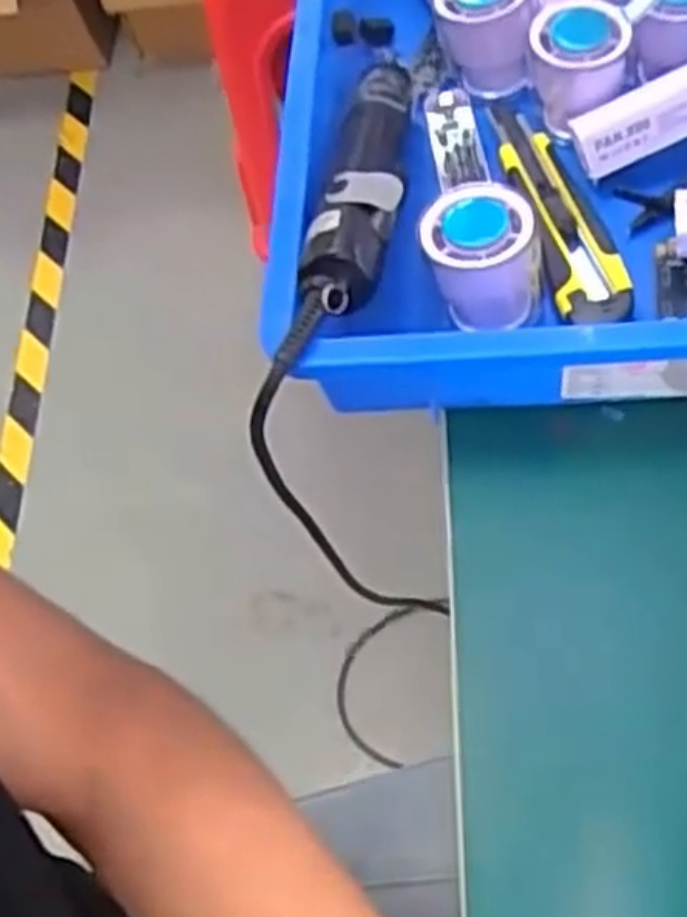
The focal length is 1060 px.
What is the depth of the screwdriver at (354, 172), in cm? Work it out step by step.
Edges: (402, 67), (327, 314)
Actual size across the line of sight ≈ 13.1 cm
Apparent size = √((402 − 327)² + (314 − 67)²) = 258 px
Distance = focal length × actual size ÷ apparent size = 1060 × 13.1 ÷ 258 = 53.8 cm
